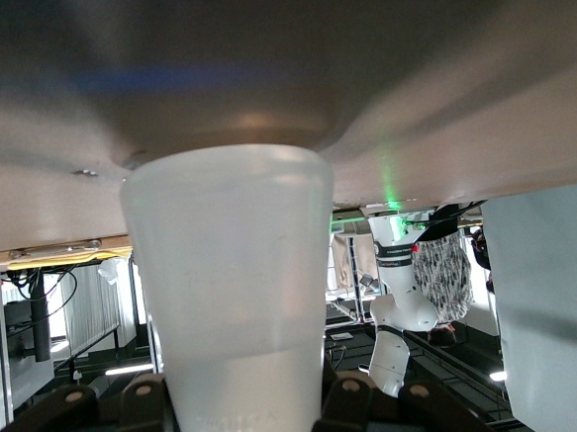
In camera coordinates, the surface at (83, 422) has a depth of 0.11 m.
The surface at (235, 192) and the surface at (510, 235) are 2.12 m apart.
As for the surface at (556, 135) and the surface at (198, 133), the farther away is the surface at (556, 135).
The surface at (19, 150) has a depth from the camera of 0.09 m.
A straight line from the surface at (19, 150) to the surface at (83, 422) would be 0.08 m long.
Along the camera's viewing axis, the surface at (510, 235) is 1.91 m out.
